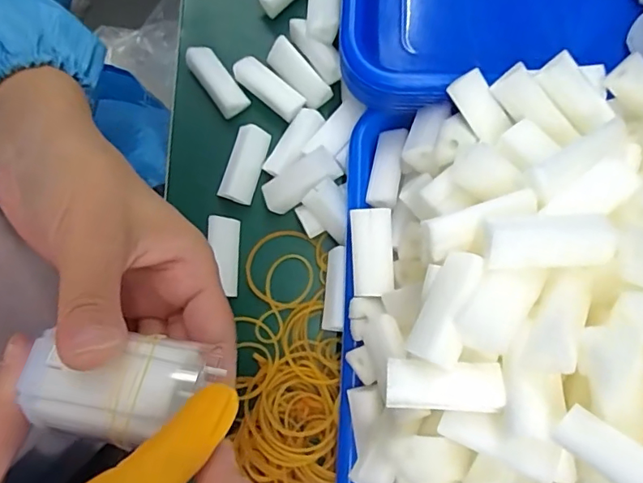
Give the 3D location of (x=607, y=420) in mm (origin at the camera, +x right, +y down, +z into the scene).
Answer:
(100, 63, 180)

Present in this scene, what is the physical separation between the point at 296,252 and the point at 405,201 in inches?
3.23

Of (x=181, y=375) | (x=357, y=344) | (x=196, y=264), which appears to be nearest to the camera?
(x=181, y=375)

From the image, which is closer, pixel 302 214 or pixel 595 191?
pixel 595 191

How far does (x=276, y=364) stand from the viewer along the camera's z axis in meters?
0.29

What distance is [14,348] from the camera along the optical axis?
18.3 centimetres

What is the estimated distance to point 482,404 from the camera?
0.20 m

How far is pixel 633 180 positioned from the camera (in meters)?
0.20

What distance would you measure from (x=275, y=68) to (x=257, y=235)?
10.5 cm

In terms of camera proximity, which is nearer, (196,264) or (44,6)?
(196,264)

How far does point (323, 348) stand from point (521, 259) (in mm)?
132

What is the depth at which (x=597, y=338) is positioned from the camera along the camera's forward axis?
0.579ft

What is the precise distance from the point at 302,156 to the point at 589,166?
15.2cm

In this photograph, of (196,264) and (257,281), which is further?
(257,281)

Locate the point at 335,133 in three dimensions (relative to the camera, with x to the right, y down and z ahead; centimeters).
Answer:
(0.8, -6.4, 30.6)

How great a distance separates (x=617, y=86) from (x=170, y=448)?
0.23 m

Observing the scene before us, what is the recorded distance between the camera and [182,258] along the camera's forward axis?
21.9 cm

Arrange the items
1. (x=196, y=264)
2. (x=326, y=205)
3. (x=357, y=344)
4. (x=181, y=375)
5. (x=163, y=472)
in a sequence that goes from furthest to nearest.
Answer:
1. (x=326, y=205)
2. (x=357, y=344)
3. (x=196, y=264)
4. (x=181, y=375)
5. (x=163, y=472)

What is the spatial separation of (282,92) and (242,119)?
30 mm

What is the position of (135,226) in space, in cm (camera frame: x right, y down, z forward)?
(-7.7, -0.6, 21.1)

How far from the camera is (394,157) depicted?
0.28 metres

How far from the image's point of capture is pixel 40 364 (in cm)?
18.0

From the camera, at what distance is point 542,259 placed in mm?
196
